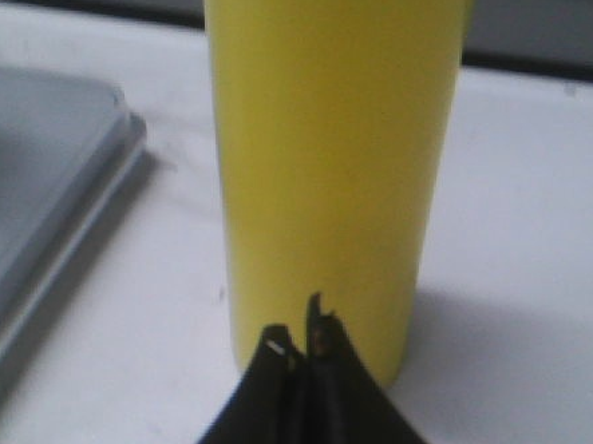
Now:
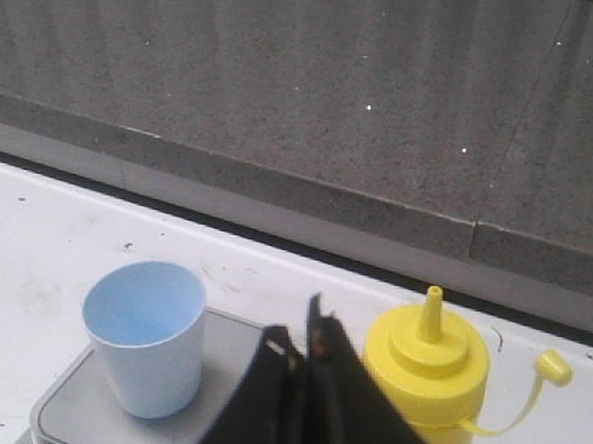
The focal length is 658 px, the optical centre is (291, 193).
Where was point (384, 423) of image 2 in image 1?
on the gripper
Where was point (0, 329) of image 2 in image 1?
out of view
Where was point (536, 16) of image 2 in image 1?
out of view
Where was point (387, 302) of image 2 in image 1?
hidden
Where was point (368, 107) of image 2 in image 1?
out of view
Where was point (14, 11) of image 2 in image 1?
out of view
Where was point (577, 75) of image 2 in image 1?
out of view
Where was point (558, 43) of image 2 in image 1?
out of view
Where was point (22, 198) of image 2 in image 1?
out of view
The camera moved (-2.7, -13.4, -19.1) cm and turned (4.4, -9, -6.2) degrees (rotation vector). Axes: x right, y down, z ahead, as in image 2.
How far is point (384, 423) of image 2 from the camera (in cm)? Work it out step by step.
Match in image 1: it moves with the camera, so can't triangulate
Estimated depth ~ 8.1 cm
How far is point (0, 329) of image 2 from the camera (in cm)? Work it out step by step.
Match in image 1: out of view, so can't triangulate
Estimated depth ~ 54.6 cm
